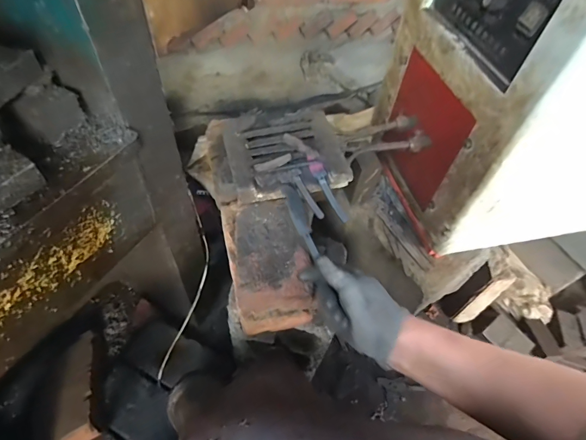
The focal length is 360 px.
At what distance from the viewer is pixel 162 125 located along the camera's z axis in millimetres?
481

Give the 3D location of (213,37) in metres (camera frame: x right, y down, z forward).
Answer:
(-0.279, -0.639, 1.239)

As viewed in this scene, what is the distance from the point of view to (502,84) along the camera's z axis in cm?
44.9

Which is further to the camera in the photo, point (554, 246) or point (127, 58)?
point (554, 246)

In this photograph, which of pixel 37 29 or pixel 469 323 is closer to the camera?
pixel 37 29

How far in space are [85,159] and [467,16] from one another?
531 millimetres

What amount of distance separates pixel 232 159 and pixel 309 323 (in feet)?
0.95

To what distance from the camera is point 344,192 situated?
0.75m

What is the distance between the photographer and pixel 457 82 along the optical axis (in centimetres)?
51.4

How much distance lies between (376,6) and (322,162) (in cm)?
106.2

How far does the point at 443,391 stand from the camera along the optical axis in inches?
14.80

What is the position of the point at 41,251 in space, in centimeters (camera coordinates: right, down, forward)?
(-28.3, 3.6, 38.9)

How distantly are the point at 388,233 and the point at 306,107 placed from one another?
80.1 centimetres

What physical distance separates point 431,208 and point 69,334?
919 mm

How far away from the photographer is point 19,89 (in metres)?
0.36

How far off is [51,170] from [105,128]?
0.261 ft

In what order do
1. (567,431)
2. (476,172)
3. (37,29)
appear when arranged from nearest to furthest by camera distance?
1. (567,431)
2. (37,29)
3. (476,172)

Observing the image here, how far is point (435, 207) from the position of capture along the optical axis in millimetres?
608

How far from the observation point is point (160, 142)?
0.49m

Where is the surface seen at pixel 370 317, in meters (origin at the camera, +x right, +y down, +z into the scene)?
(0.084, 0.107, 0.397)

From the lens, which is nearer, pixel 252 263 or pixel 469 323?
pixel 252 263

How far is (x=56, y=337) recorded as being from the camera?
88.8cm

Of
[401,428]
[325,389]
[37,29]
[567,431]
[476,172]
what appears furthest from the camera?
[325,389]
